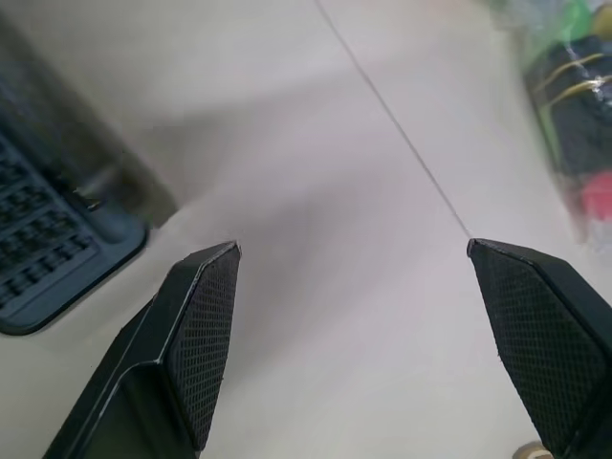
Input: Can you tell how far the point at (x=204, y=431) is from the camera? Reply in plain English.
Output: The point at (x=204, y=431) lies at roughly 7.1 centimeters from the camera.
Input: The point at (x=118, y=240) is how far from the camera? Reply in plain English.
Output: The z-distance from the camera to the point at (x=118, y=240) is 19.9 centimeters.
Input: I wonder if the point at (x=198, y=350) is further away from the camera than the point at (x=235, y=254). True or false?
Output: False
Input: i need the depth for the point at (x=176, y=389)
Reply in plain English.
Output: Seen from the camera, the point at (x=176, y=389) lies at a depth of 6.0 centimeters.
Input: What's the depth of the point at (x=587, y=349) in this frame? Reply in plain English.
Output: The point at (x=587, y=349) is at a depth of 5.9 centimeters.
Input: How far does the point at (x=191, y=285) lie from the point of view of this shot? Reply in plain English.
Output: The estimated depth of the point at (x=191, y=285) from the camera is 7.1 centimeters.
